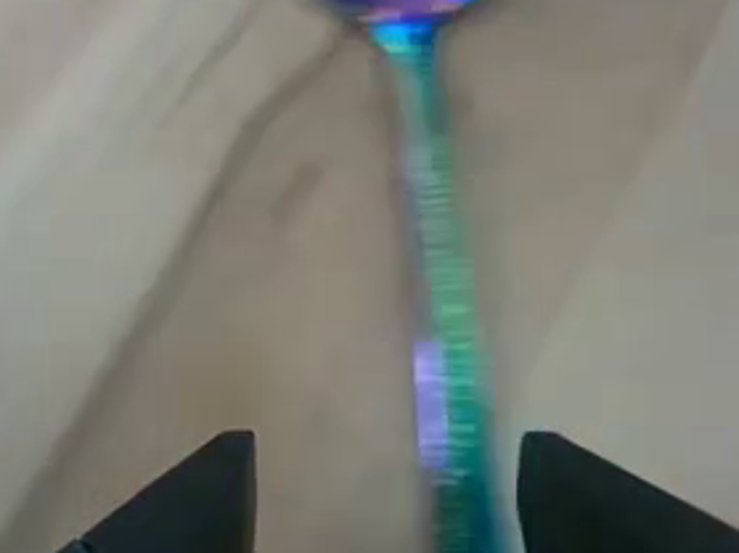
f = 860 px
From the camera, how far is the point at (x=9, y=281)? Approx. 0.124 metres.
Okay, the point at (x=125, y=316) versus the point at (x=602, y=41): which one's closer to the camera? The point at (x=125, y=316).
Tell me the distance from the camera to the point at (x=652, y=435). Approx. 0.126 metres.
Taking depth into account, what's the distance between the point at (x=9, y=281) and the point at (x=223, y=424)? Approx. 0.039 metres.
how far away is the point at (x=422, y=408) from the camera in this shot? Approx. 0.124 metres.
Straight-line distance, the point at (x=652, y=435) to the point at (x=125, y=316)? Approx. 0.079 metres.
